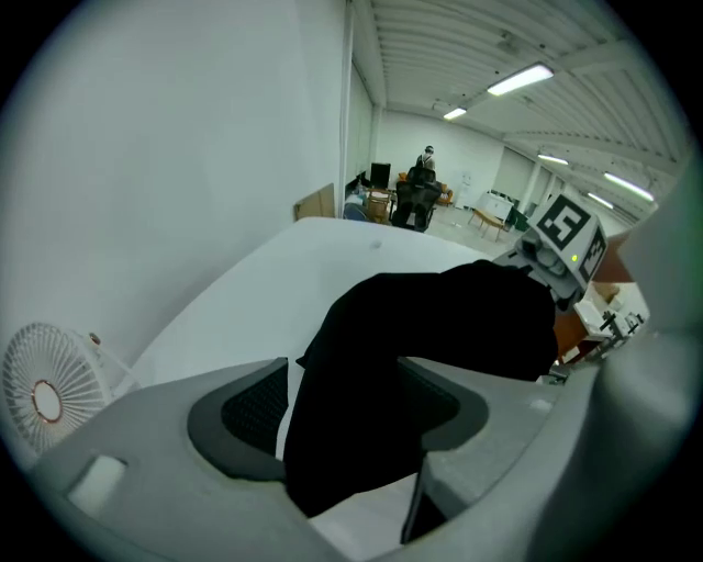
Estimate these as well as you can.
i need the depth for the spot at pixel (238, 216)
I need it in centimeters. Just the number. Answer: 42.6
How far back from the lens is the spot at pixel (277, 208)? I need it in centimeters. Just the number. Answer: 60.4
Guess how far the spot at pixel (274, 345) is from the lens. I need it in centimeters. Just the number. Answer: 19.6
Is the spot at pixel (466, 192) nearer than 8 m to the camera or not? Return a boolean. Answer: true
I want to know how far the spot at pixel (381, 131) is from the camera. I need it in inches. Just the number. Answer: 130.4
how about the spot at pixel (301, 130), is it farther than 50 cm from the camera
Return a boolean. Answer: true
